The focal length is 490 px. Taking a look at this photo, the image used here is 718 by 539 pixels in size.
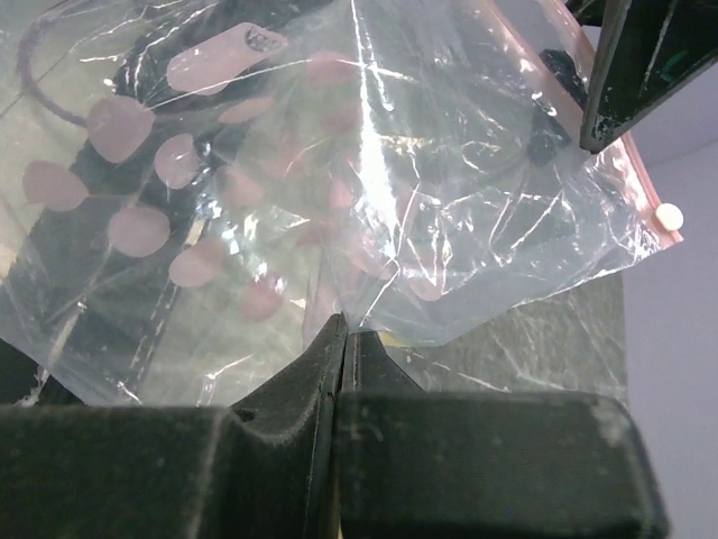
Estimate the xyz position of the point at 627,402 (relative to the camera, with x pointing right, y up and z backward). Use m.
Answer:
(0.435, -0.215, -0.773)

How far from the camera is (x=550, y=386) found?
0.67 meters

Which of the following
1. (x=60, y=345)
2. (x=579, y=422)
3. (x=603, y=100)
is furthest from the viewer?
(x=60, y=345)

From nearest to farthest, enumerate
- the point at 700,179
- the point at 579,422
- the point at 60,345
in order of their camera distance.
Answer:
the point at 579,422 < the point at 60,345 < the point at 700,179

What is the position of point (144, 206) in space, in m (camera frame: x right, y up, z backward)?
(-0.130, 0.038, -0.296)

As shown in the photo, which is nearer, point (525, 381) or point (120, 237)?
point (120, 237)

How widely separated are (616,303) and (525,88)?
0.70 metres

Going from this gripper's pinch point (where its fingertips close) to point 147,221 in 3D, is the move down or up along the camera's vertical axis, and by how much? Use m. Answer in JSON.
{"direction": "up", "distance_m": 0.047}

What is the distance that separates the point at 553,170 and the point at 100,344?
291 millimetres

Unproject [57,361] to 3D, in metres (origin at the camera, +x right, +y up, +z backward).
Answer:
(-0.197, -0.060, -0.321)

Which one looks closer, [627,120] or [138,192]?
[627,120]

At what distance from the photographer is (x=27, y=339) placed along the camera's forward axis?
0.33 metres

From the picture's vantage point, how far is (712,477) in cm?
64.4

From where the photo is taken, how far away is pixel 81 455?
3.2 cm

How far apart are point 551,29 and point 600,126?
0.193 feet

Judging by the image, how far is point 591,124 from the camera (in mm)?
243

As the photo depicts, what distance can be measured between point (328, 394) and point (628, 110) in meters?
0.23

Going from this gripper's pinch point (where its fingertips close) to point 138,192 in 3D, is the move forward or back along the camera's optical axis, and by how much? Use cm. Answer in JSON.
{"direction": "forward", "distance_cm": 14.8}

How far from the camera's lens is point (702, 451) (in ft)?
2.19

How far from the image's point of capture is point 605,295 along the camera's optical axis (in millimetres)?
823

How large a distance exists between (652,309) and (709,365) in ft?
0.44

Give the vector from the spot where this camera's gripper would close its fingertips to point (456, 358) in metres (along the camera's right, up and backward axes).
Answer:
(0.120, -0.090, -0.438)

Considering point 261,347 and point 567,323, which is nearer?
point 261,347

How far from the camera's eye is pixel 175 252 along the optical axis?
11.33 inches

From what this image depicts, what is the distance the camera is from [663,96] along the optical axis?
0.23m

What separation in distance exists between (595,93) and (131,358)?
0.30 m

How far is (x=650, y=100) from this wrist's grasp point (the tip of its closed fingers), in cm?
20.3
